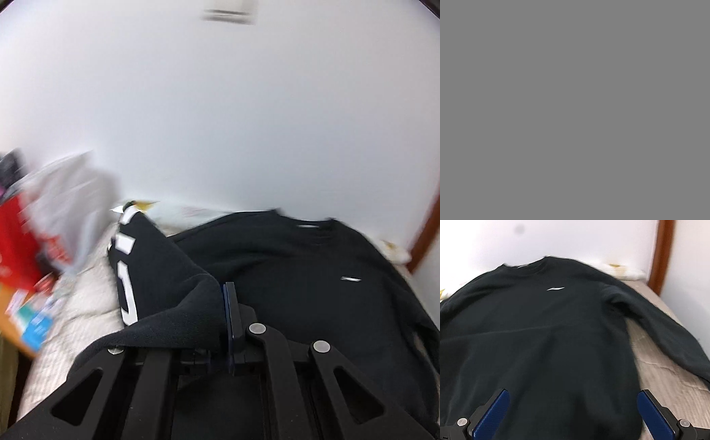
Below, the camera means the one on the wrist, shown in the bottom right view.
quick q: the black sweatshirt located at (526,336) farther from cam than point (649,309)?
nope
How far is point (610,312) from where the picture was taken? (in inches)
13.0 in
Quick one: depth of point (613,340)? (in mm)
266 mm
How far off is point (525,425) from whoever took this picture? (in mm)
151 mm
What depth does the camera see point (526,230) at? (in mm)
450 mm
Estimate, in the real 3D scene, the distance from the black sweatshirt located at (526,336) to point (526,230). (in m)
0.425 m
